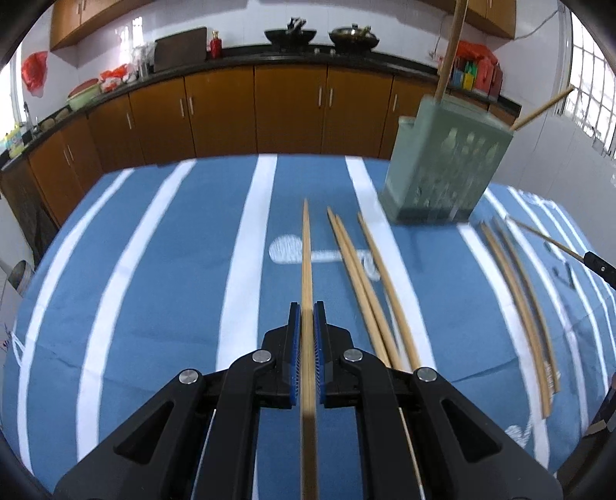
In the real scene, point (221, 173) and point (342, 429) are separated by 12.6 in, point to point.
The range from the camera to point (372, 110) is 45.6 in.
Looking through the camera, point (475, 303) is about 7.2 in away.
